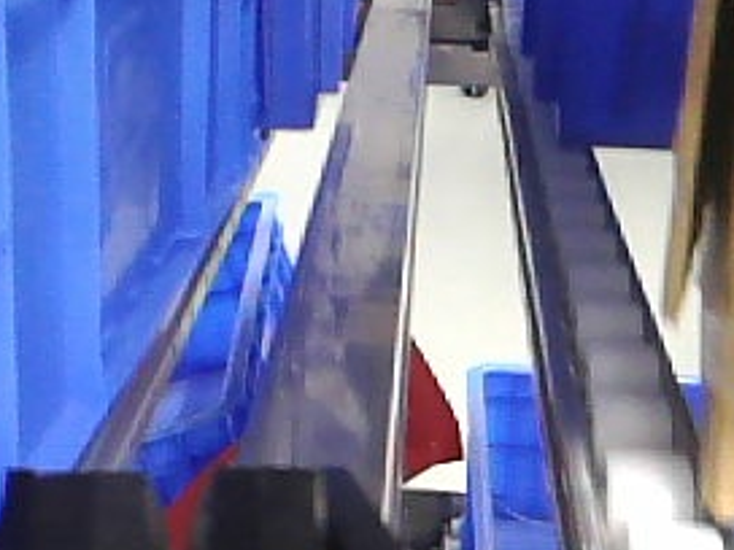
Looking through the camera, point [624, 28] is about 24 in away.
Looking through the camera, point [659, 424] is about 16 in away.
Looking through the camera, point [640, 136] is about 25 in away.
